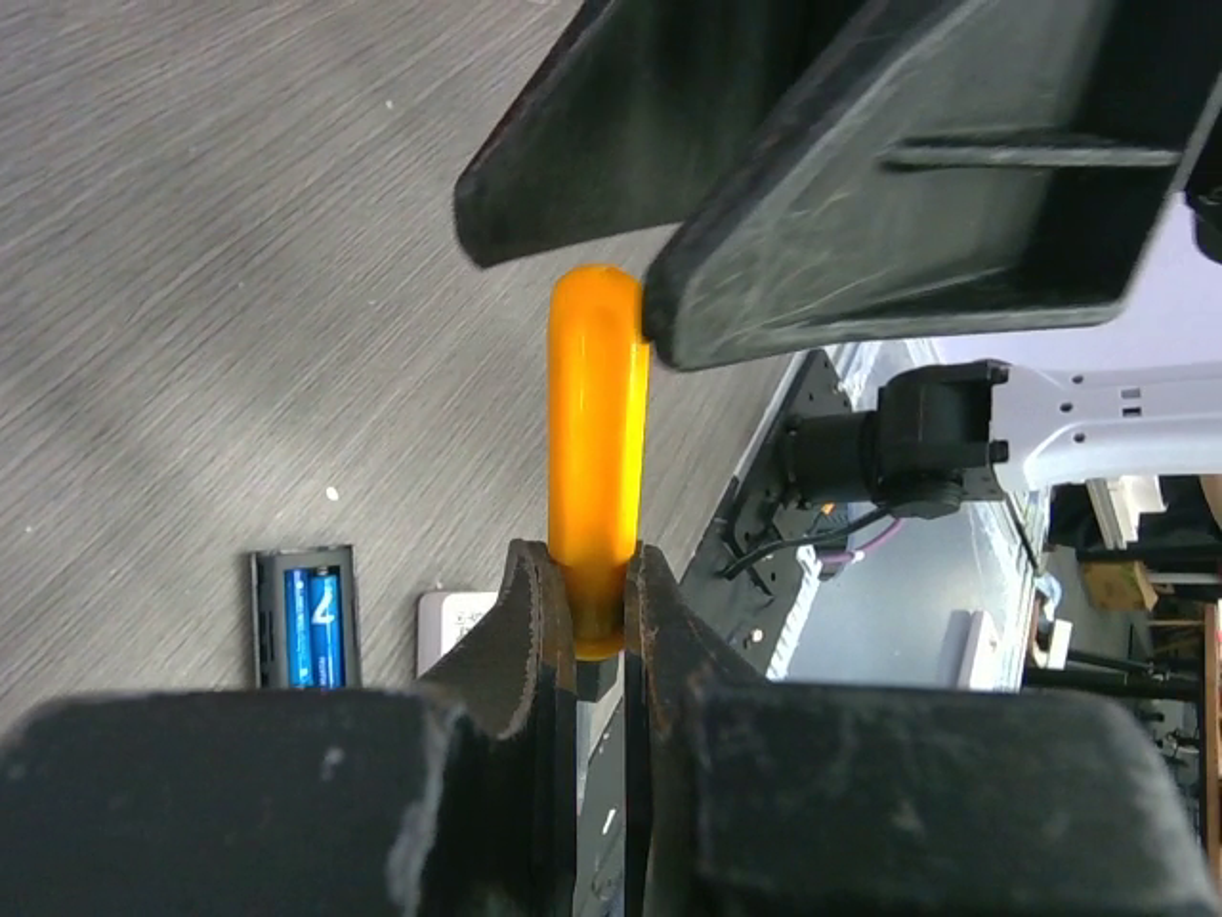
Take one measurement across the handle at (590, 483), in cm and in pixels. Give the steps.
Actual size ≈ 1.5 cm
Endpoints: (548, 483), (640, 483)
Size in pixels = 640 − 548 = 92 px
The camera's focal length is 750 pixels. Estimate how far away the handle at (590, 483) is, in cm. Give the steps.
Distance from the camera = focal length × actual size ÷ size in pixels = 750 × 1.5 ÷ 92 = 12.2 cm
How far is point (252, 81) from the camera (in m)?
0.28
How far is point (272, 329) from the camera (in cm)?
28.0
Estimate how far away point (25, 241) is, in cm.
22.6
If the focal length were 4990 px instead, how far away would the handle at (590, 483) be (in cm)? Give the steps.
Distance from the camera = focal length × actual size ÷ size in pixels = 4990 × 1.5 ÷ 92 = 81.4 cm
